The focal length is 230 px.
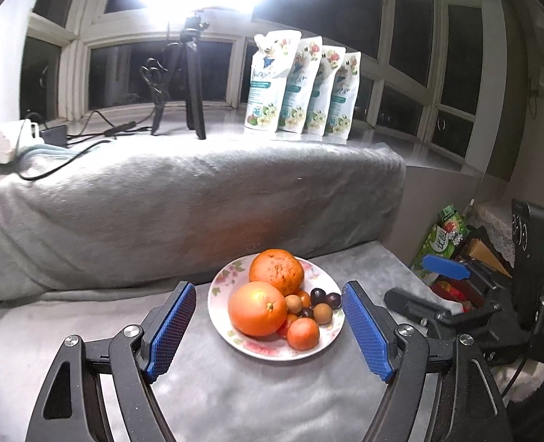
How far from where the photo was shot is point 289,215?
0.334 m

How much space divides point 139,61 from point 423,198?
3.758 feet

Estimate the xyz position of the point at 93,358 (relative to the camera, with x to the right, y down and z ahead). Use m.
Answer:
(-0.068, 0.052, 0.055)

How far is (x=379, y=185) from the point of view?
396 mm

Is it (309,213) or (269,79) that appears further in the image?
(269,79)

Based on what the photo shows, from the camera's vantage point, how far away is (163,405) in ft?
0.534

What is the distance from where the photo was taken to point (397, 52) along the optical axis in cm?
106.0

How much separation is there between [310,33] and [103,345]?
1266 millimetres

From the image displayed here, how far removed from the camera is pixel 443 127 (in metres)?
1.419

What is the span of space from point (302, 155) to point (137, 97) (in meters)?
0.889

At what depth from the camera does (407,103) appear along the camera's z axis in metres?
1.343

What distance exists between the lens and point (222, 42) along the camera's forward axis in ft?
2.463

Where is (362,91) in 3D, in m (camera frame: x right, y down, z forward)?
(0.553, -0.793, 1.168)

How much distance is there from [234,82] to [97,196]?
2.897 feet

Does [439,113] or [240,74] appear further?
[439,113]

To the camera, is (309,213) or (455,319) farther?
(309,213)

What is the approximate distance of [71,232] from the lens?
0.633 feet
